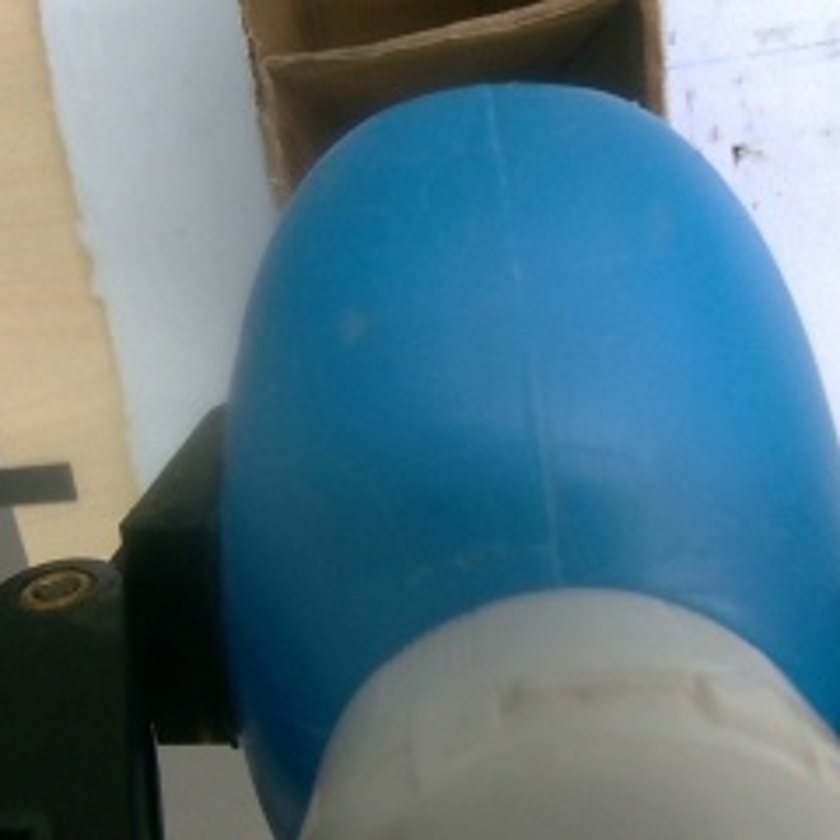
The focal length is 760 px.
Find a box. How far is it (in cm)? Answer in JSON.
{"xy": [351, 57], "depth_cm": 18.6}
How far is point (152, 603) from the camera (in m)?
0.08
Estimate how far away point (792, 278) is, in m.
0.35
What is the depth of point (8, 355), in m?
0.39
